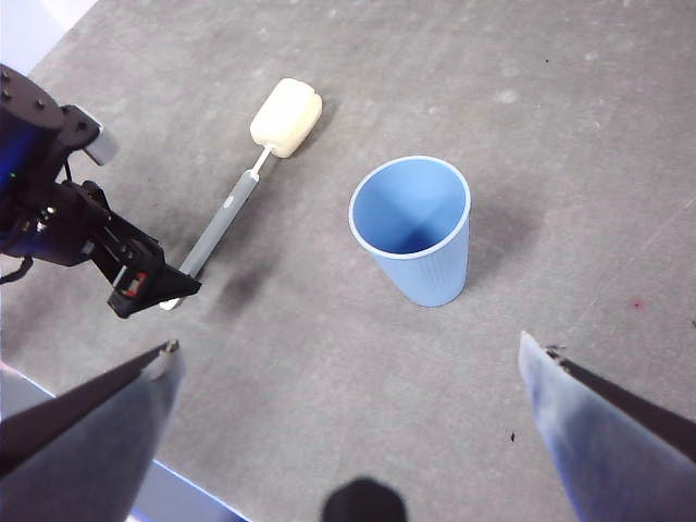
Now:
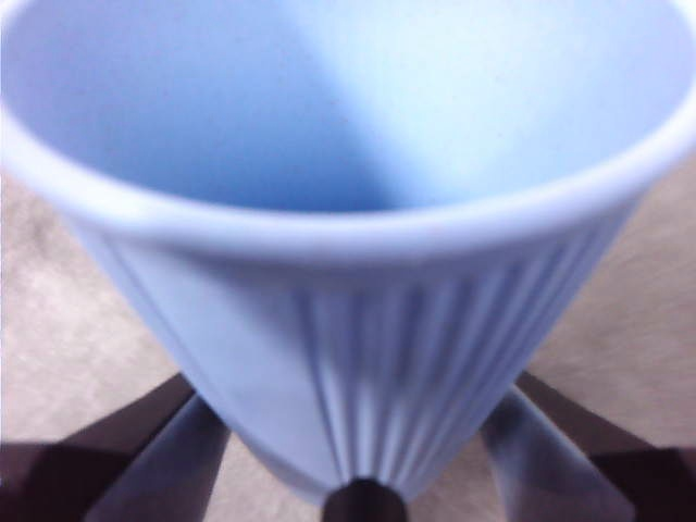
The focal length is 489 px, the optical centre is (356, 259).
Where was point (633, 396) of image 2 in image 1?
[500, 253]
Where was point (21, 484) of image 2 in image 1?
on the gripper
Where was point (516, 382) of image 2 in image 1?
on the gripper
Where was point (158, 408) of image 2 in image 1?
on the gripper
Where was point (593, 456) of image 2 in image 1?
on the gripper
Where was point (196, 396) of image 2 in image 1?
on the gripper
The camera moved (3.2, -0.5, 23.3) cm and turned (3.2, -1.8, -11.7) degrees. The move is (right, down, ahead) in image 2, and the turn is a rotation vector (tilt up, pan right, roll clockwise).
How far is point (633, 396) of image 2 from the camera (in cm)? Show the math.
In image 1: (500, 253)
Lens distortion: small
With the camera's turn undone = (500, 253) rotated by (-3.2, 1.8, 11.7) degrees = (513, 311)
Shift in x = 513 - 633 = -120 px
Pixels from centre = 513 - 356 = 157 px
Depth = (focal length * move right - pixels from centre * move ahead) / shift = (489 * 3.2 - 157 * 23.3) / (-120) = (1564.8 - 3658.1) / (-120) = -2093.3 / (-120) = 17.4 cm
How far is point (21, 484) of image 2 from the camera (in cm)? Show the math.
In image 1: it moves with the camera, so can't triangulate
Estimated depth: about 5.3 cm
